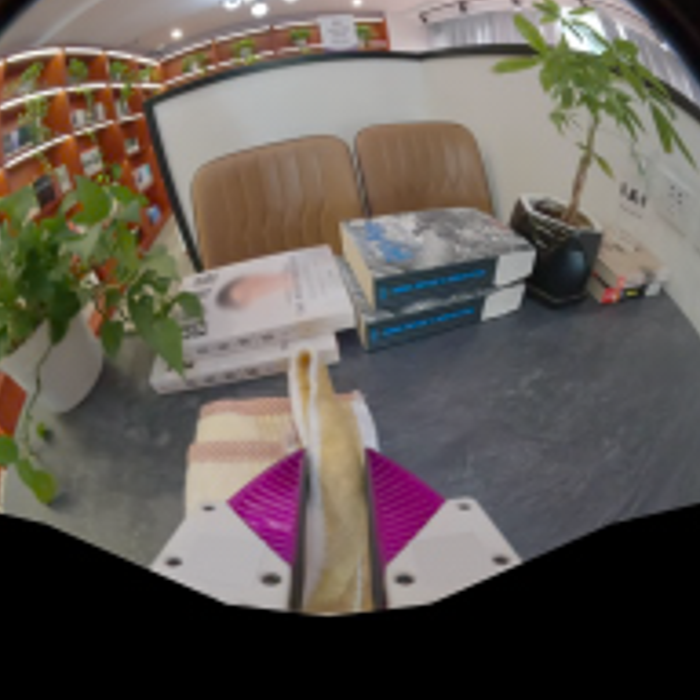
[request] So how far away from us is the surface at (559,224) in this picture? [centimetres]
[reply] About 28.9 cm.
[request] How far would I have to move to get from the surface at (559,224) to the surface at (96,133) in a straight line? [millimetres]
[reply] About 3137 mm.
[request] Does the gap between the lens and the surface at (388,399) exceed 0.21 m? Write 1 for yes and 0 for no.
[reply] 1
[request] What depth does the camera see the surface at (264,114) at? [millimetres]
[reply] About 966 mm.
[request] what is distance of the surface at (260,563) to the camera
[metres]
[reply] About 0.072 m.
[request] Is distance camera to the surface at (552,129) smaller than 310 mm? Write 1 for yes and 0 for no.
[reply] 0
